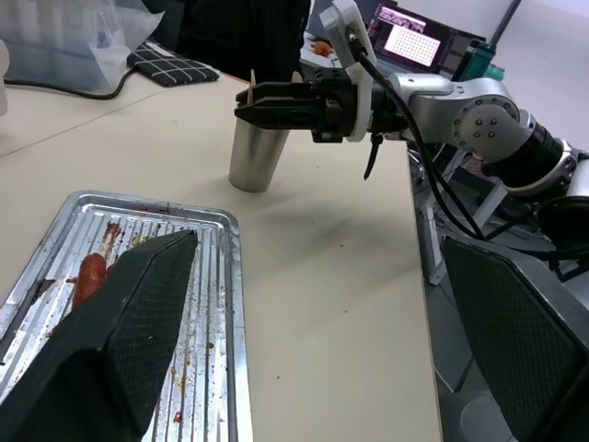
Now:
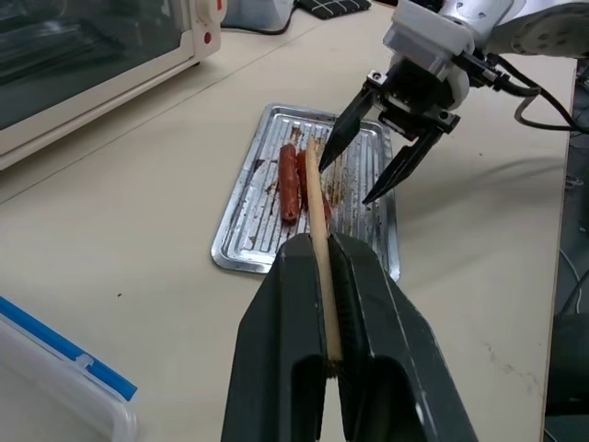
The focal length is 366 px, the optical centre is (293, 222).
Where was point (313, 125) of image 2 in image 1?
[139, 219]
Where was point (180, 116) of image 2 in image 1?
out of view
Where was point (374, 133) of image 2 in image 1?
[219, 225]
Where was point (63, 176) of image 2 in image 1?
out of view
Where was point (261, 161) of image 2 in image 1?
[49, 283]
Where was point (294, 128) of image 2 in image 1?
[110, 224]
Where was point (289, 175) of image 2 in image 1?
hidden
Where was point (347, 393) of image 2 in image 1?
on the gripper
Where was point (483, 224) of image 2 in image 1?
[354, 340]
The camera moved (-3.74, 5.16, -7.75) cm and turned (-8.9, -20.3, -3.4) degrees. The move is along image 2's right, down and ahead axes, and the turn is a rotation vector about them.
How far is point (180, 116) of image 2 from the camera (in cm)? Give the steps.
Match in image 1: out of view, so can't triangulate
Depth by eye: about 38.5 cm
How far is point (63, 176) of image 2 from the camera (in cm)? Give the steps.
Match in image 1: out of view, so can't triangulate
Depth by eye: about 30.7 cm
